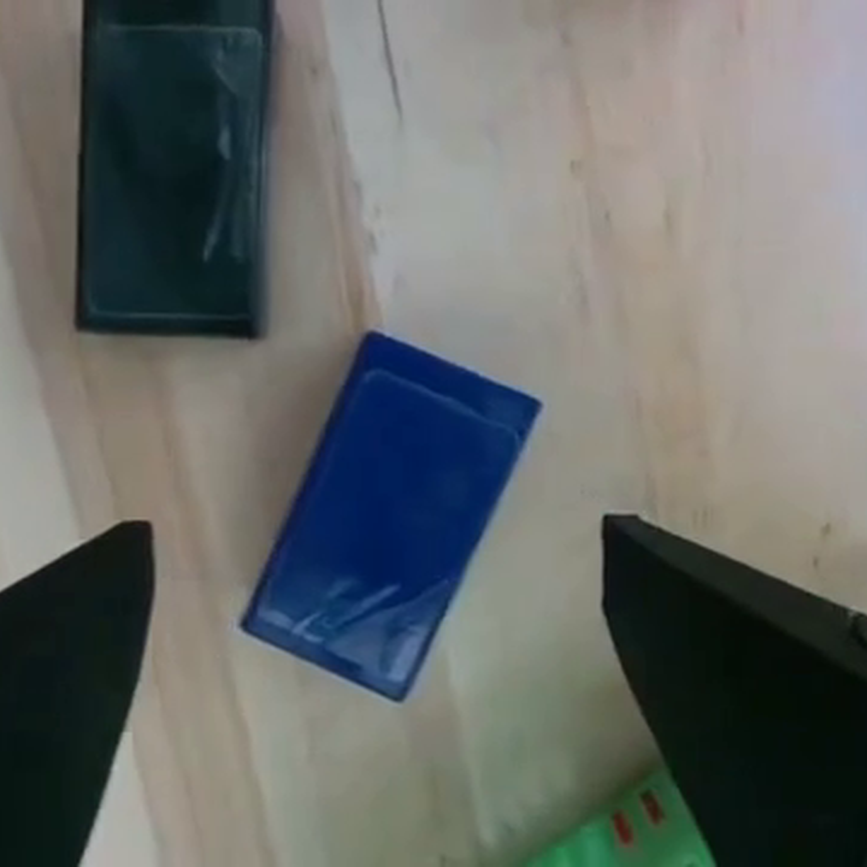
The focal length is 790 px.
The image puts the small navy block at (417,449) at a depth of 14.4 cm.
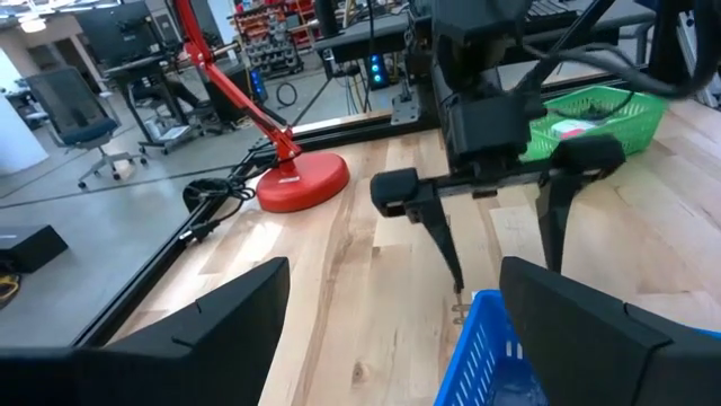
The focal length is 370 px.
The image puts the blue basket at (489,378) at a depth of 23.7 cm.
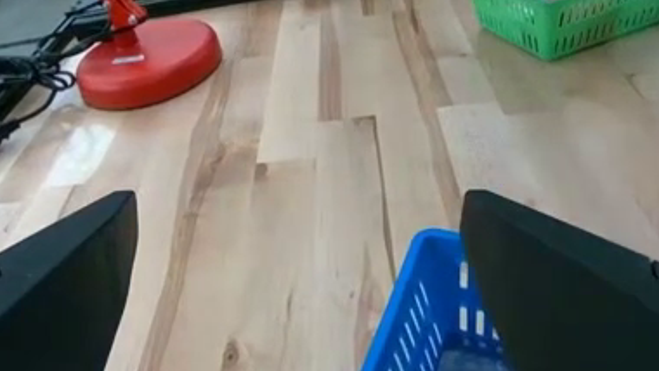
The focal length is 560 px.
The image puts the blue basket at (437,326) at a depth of 24.4 cm.
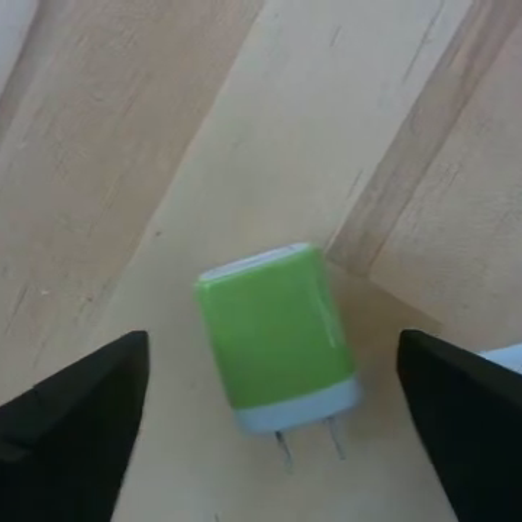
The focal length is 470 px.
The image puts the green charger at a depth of 9.6 cm.
